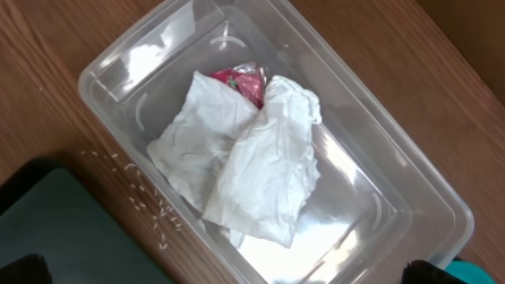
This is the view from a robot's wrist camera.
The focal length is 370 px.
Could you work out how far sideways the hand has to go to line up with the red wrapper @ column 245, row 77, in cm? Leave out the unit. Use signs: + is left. -1.7
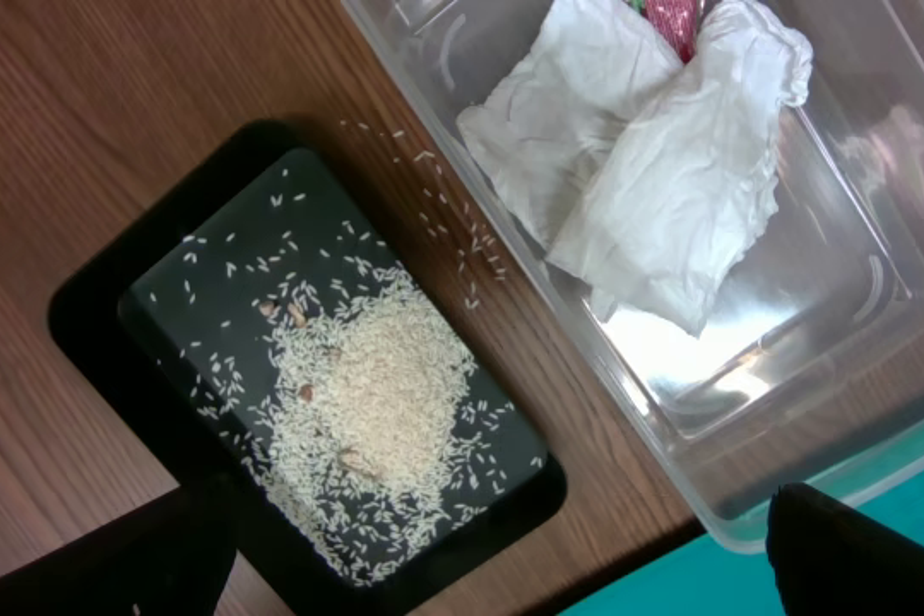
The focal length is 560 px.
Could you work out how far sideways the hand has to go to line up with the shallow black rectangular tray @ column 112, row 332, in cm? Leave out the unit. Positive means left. 24.4
